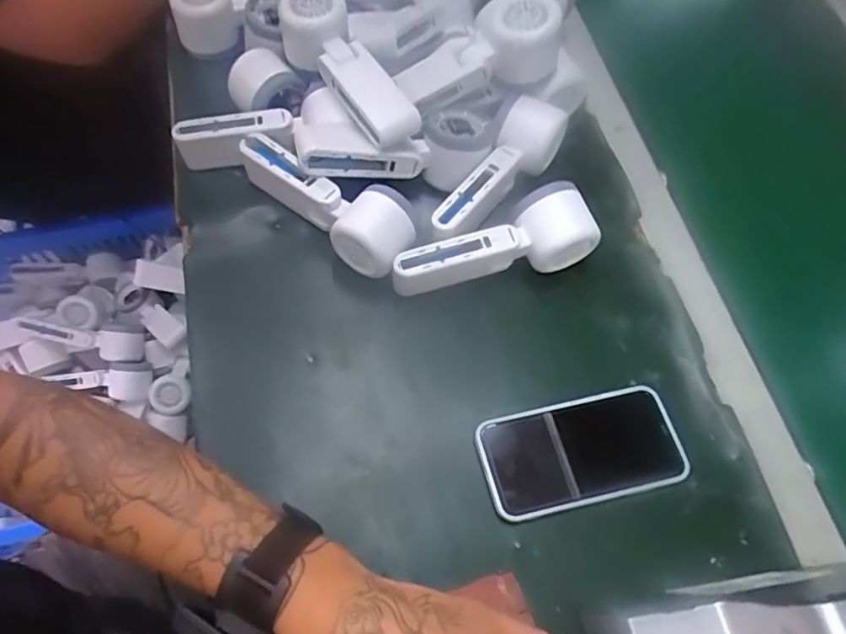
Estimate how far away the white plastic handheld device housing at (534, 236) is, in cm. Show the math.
Endpoints: (397, 293), (587, 205)
True size ~ 16.9 cm
Size in pixels = sqrt((587 - 397)**2 + (293 - 205)**2) = 209 px
Focal length ~ 550 px
Depth = focal length * true size / size in pixels = 550 * 16.9 / 209 = 44.5 cm
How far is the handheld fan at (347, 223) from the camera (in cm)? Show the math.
Endpoints: (248, 134), (394, 260)
True size ~ 16.2 cm
Size in pixels = sqrt((394 - 248)**2 + (260 - 134)**2) = 193 px
Depth = focal length * true size / size in pixels = 550 * 16.2 / 193 = 46.2 cm
